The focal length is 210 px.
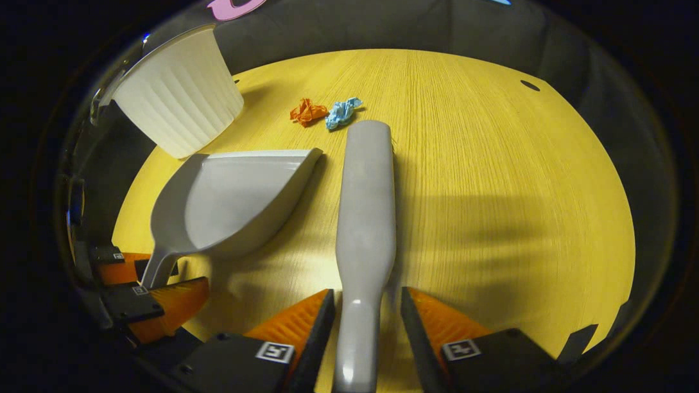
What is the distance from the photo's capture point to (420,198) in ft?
0.557

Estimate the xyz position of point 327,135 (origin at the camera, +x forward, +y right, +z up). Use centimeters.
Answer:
(22.7, -2.4, 7.8)

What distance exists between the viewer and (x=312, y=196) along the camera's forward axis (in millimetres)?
187

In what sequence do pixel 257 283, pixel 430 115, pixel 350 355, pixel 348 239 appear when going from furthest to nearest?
pixel 430 115, pixel 257 283, pixel 348 239, pixel 350 355

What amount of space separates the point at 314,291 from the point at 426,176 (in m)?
0.144

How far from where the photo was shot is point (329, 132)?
229 mm

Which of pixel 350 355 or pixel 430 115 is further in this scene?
pixel 430 115

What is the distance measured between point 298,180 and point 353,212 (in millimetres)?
81

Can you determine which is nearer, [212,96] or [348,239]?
[348,239]

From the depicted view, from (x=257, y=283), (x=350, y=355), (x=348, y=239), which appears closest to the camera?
(x=350, y=355)

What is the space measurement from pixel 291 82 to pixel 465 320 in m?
0.441

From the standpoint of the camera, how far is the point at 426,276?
0.443 ft

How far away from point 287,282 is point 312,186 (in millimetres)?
98

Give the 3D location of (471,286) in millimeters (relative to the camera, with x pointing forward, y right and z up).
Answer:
(123, 90, -72)

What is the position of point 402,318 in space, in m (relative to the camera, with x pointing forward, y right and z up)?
(0.109, 0.033, -0.086)

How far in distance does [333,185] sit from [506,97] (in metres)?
0.341

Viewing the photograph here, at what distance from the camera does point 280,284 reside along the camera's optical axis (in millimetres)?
150

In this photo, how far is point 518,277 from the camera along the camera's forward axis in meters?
0.117

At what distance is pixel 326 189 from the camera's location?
0.189 metres

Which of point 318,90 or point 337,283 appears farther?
point 318,90

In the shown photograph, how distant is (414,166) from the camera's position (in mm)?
189

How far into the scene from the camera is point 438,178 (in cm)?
17.8

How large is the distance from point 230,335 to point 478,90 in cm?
42.4
